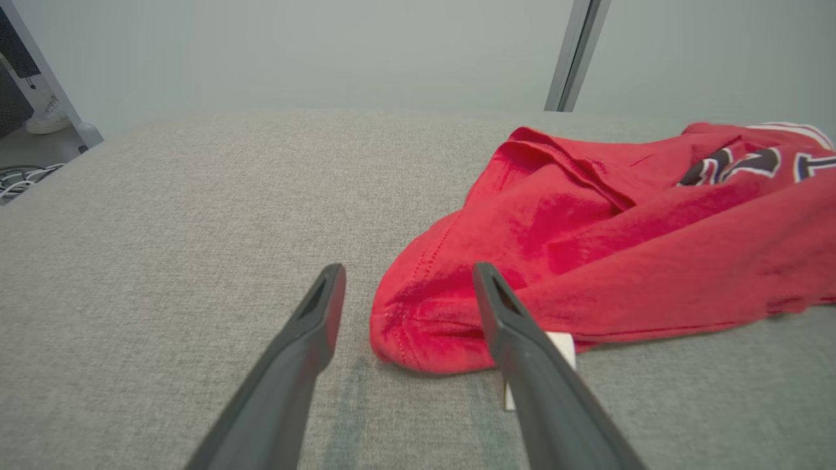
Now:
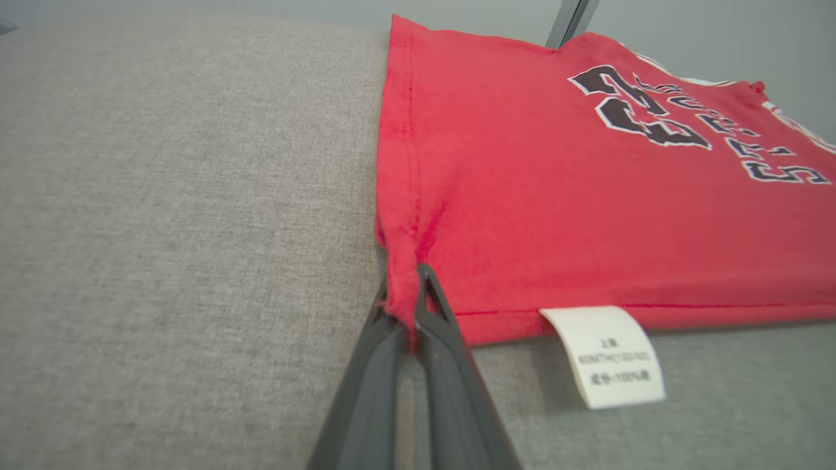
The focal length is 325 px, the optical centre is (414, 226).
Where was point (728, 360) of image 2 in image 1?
[696, 391]
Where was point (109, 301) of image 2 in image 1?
[198, 362]
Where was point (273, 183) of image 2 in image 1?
[311, 262]
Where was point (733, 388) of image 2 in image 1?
[701, 415]
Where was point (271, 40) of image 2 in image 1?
[304, 136]
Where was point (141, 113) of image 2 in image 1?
[210, 211]
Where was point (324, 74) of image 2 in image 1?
[347, 164]
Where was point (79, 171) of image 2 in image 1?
[168, 262]
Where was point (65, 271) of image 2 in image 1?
[165, 341]
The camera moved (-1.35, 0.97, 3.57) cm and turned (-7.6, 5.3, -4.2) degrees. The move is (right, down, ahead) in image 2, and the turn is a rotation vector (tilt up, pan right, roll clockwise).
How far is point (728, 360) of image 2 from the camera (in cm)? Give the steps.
Same point in image 1: (696, 391)
Lens distortion: too large to triangulate
Depth ≈ 11.0 cm
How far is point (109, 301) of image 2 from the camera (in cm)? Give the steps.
Same point in image 1: (198, 362)
Lens distortion: too large to triangulate
Depth ≈ 9.8 cm
